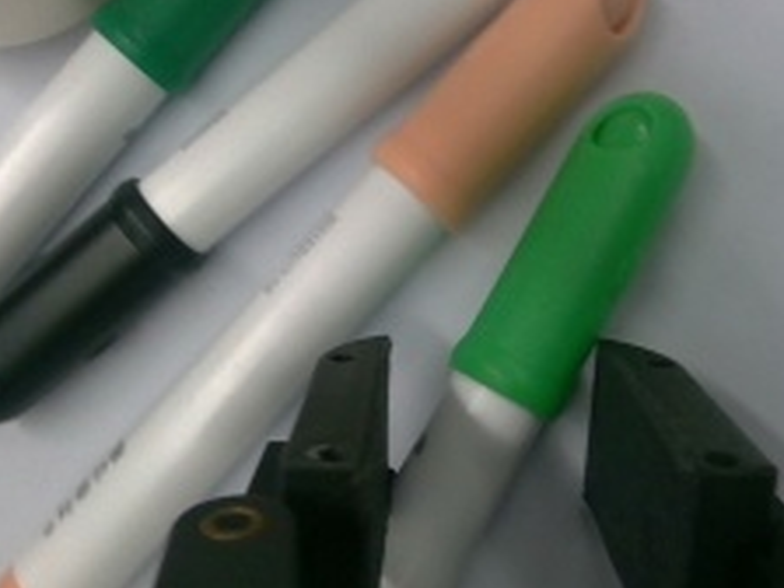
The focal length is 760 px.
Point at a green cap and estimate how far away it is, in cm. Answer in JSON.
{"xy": [523, 351], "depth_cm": 10.3}
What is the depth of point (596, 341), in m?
0.110
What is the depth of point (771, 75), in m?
0.113
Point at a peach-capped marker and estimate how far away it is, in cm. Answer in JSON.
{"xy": [502, 99], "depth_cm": 10.7}
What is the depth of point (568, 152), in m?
0.108
